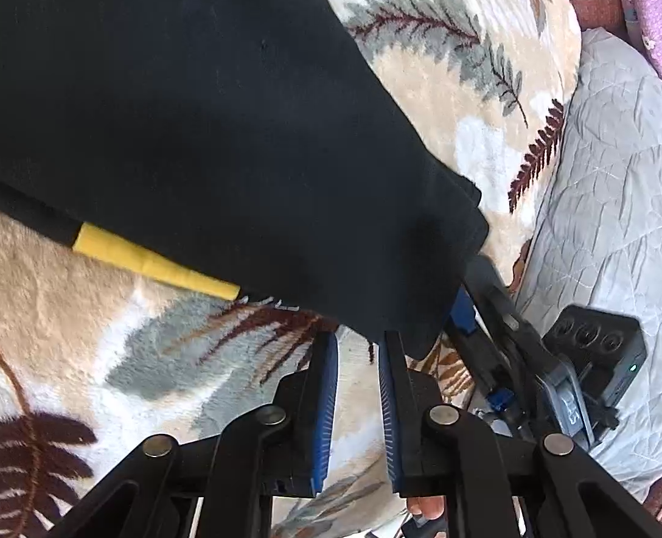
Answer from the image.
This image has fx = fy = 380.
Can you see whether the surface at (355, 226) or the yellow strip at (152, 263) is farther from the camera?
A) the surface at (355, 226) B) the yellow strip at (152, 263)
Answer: A)
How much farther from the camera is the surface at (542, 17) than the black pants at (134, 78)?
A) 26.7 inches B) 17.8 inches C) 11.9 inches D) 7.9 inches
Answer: D)
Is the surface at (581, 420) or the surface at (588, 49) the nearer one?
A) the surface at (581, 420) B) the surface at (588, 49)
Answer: A)
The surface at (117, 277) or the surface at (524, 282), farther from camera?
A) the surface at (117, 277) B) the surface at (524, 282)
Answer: B)
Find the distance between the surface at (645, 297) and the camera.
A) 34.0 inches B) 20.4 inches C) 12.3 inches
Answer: C)
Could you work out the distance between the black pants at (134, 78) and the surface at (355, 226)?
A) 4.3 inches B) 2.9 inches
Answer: A)
